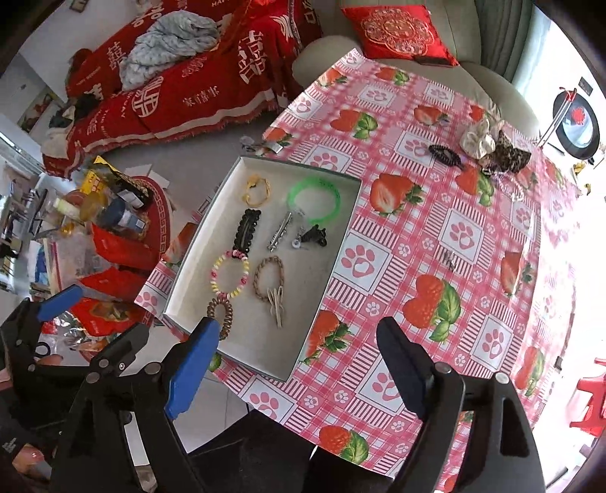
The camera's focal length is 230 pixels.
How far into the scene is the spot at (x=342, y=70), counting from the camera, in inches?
17.3 in.
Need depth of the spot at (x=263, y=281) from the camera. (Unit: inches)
12.8 in.
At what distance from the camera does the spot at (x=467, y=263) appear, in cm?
28.3 cm.
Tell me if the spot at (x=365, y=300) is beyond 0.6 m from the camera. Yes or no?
No.
